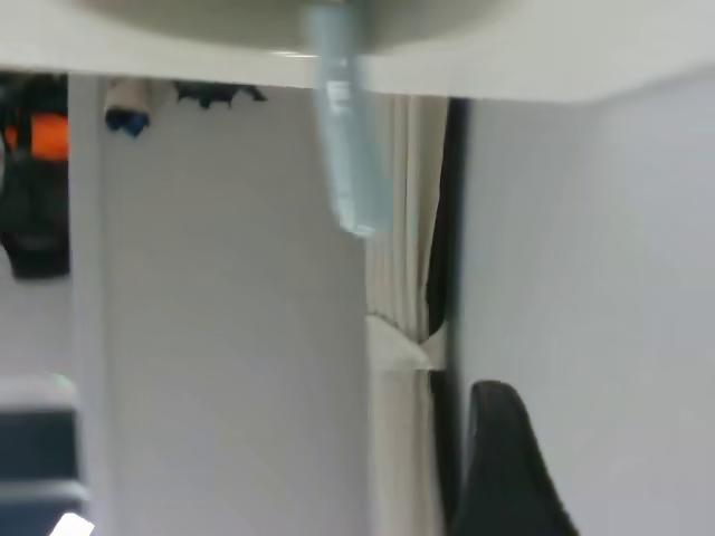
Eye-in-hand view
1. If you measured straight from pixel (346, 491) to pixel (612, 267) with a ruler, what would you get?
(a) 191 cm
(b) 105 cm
b
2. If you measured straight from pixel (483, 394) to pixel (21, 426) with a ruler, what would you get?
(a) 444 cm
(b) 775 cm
a
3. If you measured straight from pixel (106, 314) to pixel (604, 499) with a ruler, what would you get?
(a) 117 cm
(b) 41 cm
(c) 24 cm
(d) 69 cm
a
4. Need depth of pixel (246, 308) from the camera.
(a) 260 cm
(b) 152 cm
b
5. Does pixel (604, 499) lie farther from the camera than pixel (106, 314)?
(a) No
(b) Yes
a
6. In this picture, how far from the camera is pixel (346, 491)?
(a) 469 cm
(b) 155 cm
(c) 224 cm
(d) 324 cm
b
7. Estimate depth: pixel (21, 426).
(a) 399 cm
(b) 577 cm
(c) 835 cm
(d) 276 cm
a
